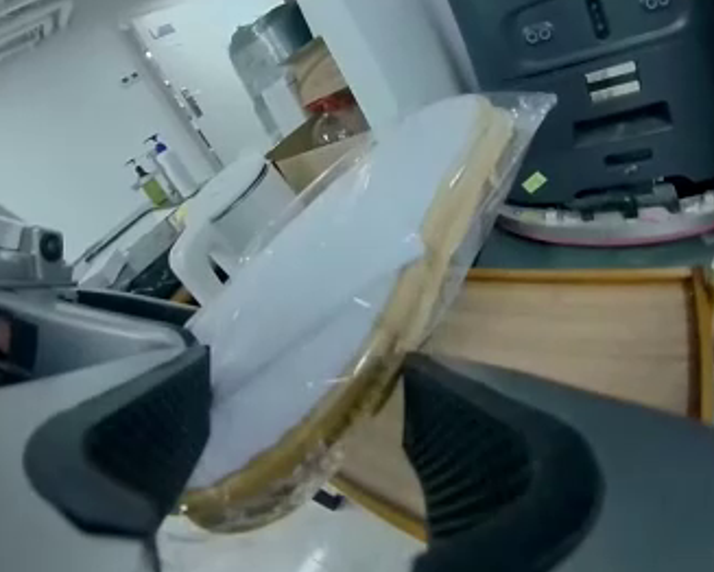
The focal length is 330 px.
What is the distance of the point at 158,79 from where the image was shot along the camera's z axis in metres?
2.37

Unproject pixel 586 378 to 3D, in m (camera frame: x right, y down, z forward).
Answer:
(0.207, 0.092, 0.283)

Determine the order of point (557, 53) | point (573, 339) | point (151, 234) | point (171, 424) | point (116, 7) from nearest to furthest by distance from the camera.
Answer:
point (171, 424), point (573, 339), point (557, 53), point (151, 234), point (116, 7)

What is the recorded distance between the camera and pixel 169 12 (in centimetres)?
223.5

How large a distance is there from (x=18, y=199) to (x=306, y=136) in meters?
2.53

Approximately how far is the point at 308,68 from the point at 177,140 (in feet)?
7.14

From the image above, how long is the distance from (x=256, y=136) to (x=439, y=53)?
115.06 inches

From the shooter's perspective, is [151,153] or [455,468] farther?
[151,153]

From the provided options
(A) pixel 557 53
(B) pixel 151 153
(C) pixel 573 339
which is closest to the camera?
(C) pixel 573 339

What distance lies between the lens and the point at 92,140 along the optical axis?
210.0 cm

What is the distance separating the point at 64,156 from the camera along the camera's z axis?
196.2 cm

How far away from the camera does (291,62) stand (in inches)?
44.96

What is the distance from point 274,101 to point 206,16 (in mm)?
2606

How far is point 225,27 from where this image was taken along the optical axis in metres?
2.67

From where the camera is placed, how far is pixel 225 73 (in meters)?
2.80

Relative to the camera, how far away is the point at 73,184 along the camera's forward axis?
2064 millimetres

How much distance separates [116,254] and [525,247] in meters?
0.97

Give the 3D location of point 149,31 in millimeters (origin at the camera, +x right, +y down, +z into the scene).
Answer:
(-1999, -2375, 2170)

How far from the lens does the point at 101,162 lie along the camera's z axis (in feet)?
7.19

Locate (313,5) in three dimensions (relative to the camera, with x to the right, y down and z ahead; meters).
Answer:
(-0.076, -0.566, 0.512)

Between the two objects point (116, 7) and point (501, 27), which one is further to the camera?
point (116, 7)

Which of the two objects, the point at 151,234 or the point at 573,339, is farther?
the point at 151,234

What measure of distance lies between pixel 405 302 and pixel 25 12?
329.2 cm
